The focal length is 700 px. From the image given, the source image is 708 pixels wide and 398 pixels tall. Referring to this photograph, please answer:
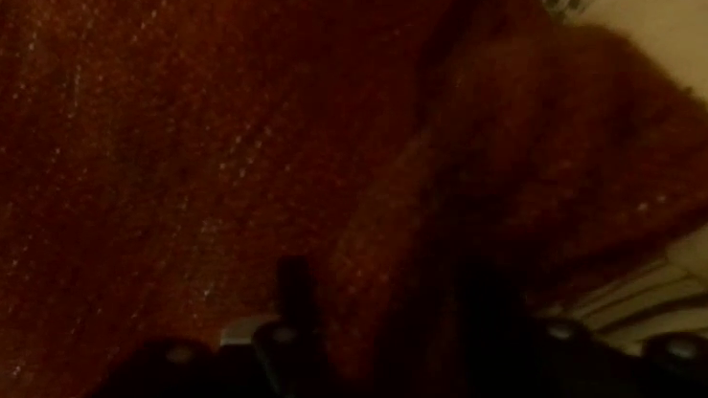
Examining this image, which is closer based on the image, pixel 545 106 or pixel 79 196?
pixel 545 106

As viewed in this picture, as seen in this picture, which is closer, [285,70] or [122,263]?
[285,70]

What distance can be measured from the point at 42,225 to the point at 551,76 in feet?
0.495

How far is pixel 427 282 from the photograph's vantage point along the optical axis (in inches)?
6.58

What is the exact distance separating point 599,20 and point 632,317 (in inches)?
4.84

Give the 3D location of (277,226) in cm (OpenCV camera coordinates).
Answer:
(-2.0, 0.7, 17.8)

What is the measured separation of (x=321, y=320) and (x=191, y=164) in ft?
0.191

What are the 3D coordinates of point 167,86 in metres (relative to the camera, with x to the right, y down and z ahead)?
(-0.050, -0.030, 0.183)

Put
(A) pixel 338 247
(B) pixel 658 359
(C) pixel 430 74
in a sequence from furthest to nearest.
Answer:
1. (C) pixel 430 74
2. (A) pixel 338 247
3. (B) pixel 658 359

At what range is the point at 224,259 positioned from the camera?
0.190m

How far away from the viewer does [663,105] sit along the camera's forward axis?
18.8 centimetres

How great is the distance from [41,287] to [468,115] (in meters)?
0.140

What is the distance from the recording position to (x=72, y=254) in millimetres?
209

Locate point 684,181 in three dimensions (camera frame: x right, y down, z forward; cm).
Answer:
(7.7, -0.4, 17.9)

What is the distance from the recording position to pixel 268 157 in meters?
0.177

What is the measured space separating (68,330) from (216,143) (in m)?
0.086

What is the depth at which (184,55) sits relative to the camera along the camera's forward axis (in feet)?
0.596

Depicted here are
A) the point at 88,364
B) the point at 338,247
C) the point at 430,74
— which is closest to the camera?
the point at 338,247

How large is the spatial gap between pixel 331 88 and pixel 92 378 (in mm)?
124

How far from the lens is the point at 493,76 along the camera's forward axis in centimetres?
18.0

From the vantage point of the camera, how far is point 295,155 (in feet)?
0.578

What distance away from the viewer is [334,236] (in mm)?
171

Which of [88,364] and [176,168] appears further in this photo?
[88,364]
